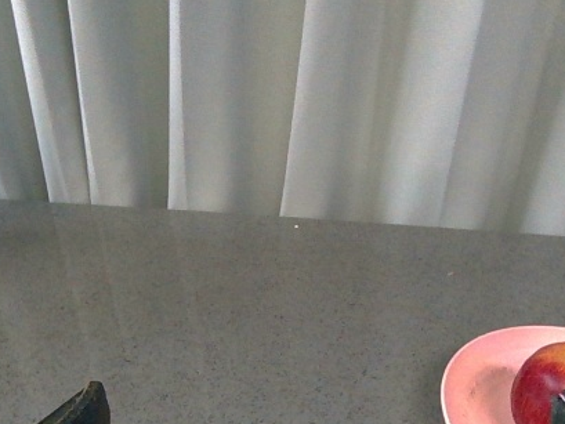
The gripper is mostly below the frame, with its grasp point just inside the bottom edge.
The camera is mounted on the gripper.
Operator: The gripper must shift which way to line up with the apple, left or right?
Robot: right
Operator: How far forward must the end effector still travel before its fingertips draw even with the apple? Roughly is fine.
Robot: 22 centimetres
